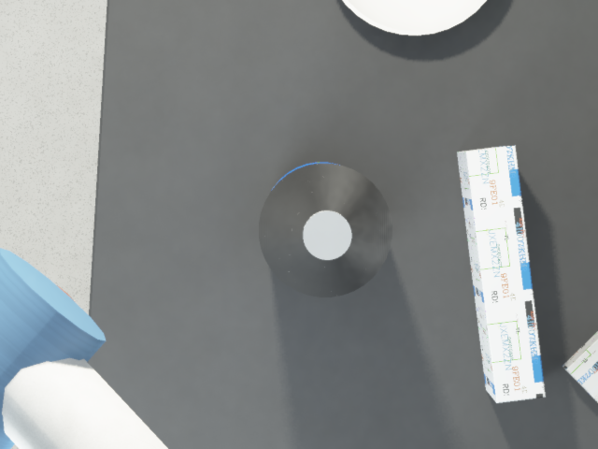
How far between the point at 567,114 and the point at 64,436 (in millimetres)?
619

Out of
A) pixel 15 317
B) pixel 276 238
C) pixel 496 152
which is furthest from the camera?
pixel 496 152

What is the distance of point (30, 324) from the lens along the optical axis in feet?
3.354

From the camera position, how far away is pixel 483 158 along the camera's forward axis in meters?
1.419

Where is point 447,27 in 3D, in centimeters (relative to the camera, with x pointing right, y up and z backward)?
(11.2, 14.9, -146.3)

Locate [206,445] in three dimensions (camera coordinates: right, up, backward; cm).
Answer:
(-7.2, -17.2, -150.9)

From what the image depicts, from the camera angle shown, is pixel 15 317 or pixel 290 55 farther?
pixel 290 55

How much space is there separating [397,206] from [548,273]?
128mm

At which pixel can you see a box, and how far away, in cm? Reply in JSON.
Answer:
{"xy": [501, 273], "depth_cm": 142.2}

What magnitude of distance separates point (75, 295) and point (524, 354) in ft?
3.660

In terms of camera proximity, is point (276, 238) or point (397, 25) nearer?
point (276, 238)

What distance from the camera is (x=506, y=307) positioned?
142.3cm

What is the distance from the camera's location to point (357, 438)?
4.952 ft

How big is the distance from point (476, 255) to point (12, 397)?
51.2 centimetres

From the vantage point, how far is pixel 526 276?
142.2 cm

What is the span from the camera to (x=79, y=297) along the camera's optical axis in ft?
8.023

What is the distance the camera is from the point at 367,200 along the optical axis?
4.103ft

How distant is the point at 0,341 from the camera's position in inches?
40.26
